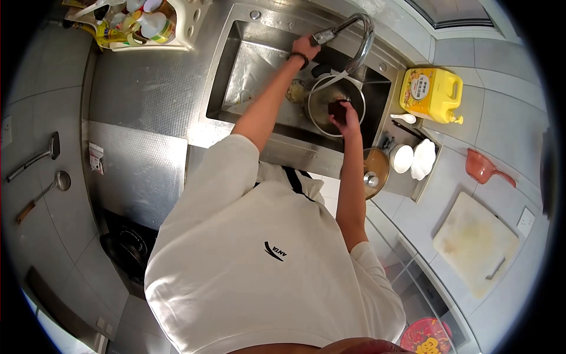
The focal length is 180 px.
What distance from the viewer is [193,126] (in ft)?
1.822

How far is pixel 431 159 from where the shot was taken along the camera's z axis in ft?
2.163

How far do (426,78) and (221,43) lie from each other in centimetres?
71.8

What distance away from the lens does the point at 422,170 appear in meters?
0.686

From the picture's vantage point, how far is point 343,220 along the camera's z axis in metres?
0.431

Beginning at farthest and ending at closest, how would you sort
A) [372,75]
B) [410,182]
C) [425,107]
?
[410,182]
[372,75]
[425,107]

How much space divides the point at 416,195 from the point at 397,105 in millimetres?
507

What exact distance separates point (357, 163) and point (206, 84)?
0.518 meters

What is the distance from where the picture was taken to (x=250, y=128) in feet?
1.160

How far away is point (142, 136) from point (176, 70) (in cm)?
27.3

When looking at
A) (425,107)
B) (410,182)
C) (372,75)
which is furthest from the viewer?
(410,182)

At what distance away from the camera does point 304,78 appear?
0.727m

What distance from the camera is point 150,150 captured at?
0.560 m

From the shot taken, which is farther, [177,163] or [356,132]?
[177,163]

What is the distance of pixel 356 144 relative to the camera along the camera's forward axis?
1.573 feet

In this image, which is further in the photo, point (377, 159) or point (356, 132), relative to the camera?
point (377, 159)

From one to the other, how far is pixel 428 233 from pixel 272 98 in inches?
36.71

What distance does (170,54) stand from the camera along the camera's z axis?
433mm

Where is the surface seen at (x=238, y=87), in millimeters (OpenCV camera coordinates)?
(-157, -355, 686)

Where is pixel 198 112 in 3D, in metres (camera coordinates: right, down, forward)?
(-0.259, -0.203, 0.540)

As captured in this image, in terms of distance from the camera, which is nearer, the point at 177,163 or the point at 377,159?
the point at 177,163

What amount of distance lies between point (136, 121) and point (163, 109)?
13.1 centimetres

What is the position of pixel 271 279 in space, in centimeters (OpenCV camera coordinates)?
(-0.6, 13.0, 19.7)
